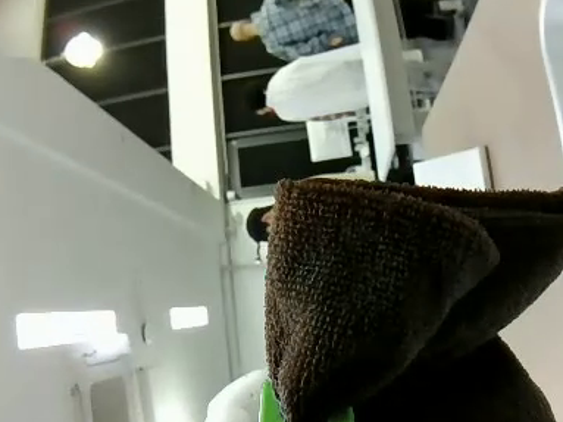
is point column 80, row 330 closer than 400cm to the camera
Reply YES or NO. YES
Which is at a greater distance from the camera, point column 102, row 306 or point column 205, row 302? point column 205, row 302
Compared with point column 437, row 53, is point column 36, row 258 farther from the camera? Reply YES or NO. NO
